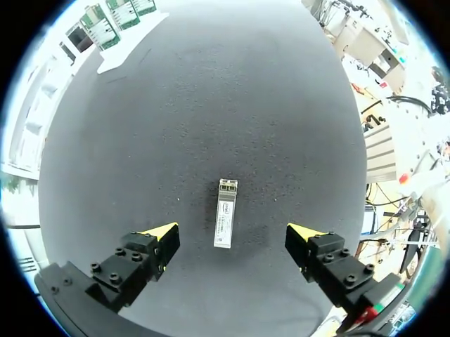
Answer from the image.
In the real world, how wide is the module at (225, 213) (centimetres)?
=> around 1.3 cm
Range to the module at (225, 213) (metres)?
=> around 0.110 m
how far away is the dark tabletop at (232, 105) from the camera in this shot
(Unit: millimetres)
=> around 130 mm
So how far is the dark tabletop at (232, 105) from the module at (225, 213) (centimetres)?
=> around 9.7 cm
